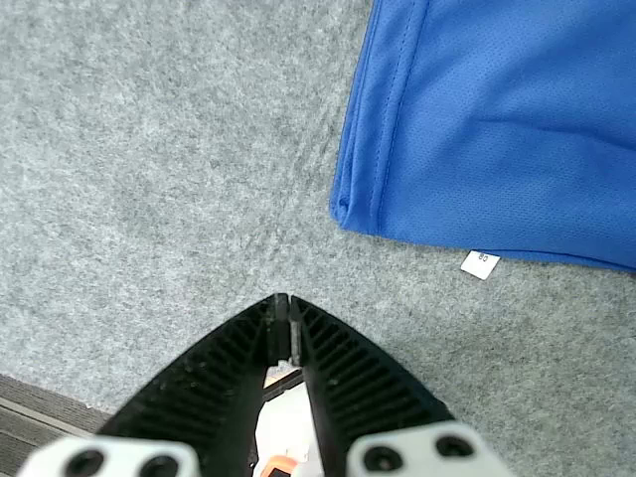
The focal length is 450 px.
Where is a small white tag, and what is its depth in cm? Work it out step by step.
Location: (480, 264)
Edges: (466, 256), (493, 270)
Span in pixels = sqrt((493 - 466)^2 + (270 - 256)^2) = 30 px
Real span ≈ 1.5 cm
Distance = focal length * real span / span in pixels = 450 * 1.5 / 30 = 22.5 cm
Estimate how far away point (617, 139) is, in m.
0.19
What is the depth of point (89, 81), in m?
0.20
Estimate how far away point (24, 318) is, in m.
0.24
